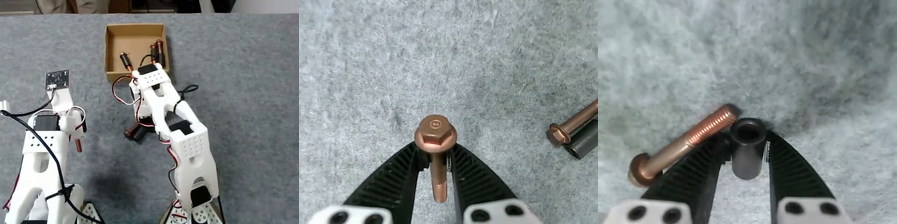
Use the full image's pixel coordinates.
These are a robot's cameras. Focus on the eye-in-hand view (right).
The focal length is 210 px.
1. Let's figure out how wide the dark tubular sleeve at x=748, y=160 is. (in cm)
roughly 1.5 centimeters
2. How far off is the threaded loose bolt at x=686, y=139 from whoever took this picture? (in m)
Roughly 0.110 meters.
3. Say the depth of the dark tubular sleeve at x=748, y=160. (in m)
That's 0.105 meters.
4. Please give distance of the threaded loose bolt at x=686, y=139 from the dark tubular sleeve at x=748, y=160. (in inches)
Around 1.3 inches.
